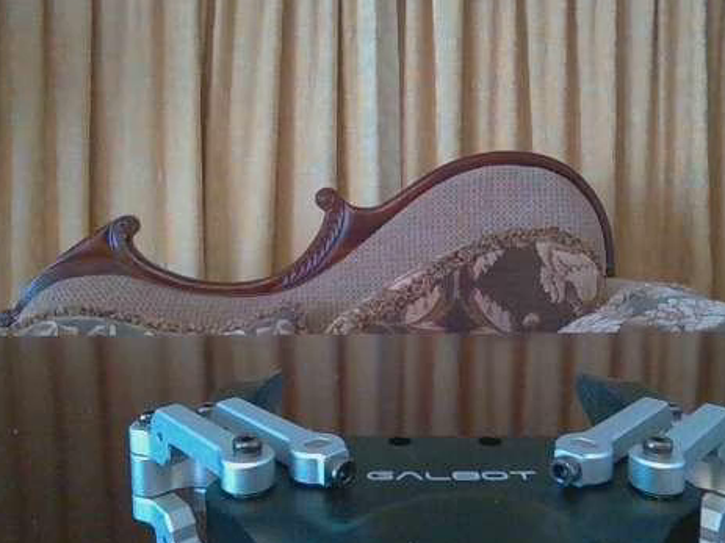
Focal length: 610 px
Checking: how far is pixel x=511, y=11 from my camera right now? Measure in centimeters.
~221 cm
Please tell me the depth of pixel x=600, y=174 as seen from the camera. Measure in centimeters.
~223 cm
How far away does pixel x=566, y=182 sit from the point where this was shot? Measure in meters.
~1.69 m
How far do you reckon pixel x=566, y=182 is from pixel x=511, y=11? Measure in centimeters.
~88 cm
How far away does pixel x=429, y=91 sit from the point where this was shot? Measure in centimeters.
~223 cm
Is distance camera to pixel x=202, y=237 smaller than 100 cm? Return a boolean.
false
